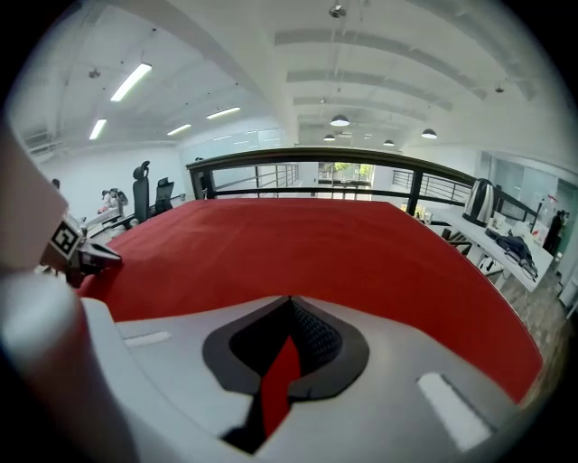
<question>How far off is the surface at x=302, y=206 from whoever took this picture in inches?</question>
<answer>22.2</answer>
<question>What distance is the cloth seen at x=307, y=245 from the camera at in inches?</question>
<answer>12.1</answer>
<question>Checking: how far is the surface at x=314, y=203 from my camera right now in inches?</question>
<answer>24.2</answer>
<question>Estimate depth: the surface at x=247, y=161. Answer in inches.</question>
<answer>29.7</answer>
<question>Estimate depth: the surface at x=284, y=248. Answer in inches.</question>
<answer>11.8</answer>
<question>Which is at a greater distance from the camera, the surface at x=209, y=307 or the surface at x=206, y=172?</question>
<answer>surface at x=206, y=172</answer>
